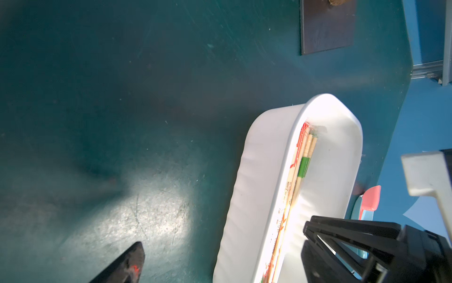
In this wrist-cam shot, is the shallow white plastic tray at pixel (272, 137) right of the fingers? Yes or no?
yes

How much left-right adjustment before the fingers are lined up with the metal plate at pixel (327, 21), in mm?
136mm right

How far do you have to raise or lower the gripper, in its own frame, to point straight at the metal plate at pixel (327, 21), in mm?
134mm up

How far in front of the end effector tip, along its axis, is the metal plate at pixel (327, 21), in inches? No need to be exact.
8in

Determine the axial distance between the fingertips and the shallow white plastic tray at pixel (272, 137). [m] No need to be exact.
0.06m

